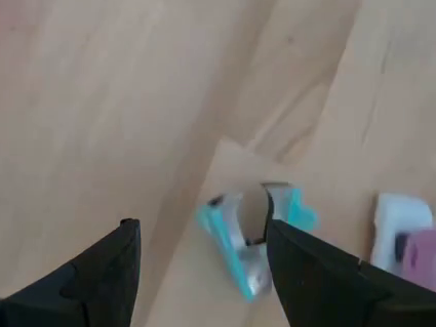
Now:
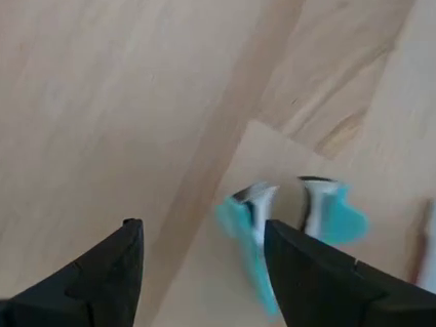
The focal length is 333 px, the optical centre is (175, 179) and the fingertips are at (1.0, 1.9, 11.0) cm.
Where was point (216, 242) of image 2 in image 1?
[199, 244]
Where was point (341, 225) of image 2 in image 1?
[298, 222]
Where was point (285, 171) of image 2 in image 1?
[252, 179]
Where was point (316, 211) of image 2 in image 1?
[277, 212]
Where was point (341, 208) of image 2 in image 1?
[297, 208]
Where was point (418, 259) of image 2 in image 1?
[368, 246]
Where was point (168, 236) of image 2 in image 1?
[158, 239]
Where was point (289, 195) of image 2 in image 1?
[256, 199]
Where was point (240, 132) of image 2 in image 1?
[213, 149]
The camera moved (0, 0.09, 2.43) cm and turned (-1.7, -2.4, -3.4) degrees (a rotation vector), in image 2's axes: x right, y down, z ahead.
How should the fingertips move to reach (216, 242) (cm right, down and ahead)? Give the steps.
Same point in image 1: (199, 244)
Lens distortion: small
Without the rotation = (199, 244) rotated by (1.7, 2.4, 3.4) degrees = (209, 236)
Shift in x = 209 - 216 = -7 px, too small to triangulate
Depth by eye ≈ 11.8 cm
Right of the camera = (x - centre x) * depth / focal length = (216 - 175) * 11.8 / 333 = 1.5 cm
Down from the camera = (y - centre y) * depth / focal length = (242 - 179) * 11.8 / 333 = 2.2 cm
Offset = (right, down, depth) - fingertips = (1.5, 2.2, 11.8) - (1.0, 1.9, 11.0) = (0.5, 0.3, 0.8) cm
Would the fingertips close on that exact spot? maybe
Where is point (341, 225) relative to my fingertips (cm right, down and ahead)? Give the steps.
Same point in image 1: (298, 222)
Lens distortion: small
Without the rotation = (298, 222) rotated by (1.7, 2.4, 3.4) degrees = (311, 220)
Shift in x = 311 - 341 = -30 px
Pixels from centre = 311 - 175 = 136 px
Depth = (focal length * move right - pixels from centre * move ahead) / shift = (333 * 0 - 136 * 2.43) / (-30) = (0 - 330.48) / (-30) = -330.48 / (-30) = 11.0 cm
Right of the camera = (x - centre x) * depth / focal length = (341 - 175) * 11.0 / 333 = 5.5 cm
Down from the camera = (y - centre y) * depth / focal length = (225 - 179) * 11.0 / 333 = 1.5 cm
Offset = (right, down, depth) - fingertips = (5.5, 1.5, 11.0) - (1.0, 1.9, 11.0) = (4.5, -0.4, 0.0) cm
Would the fingertips close on that exact spot? maybe
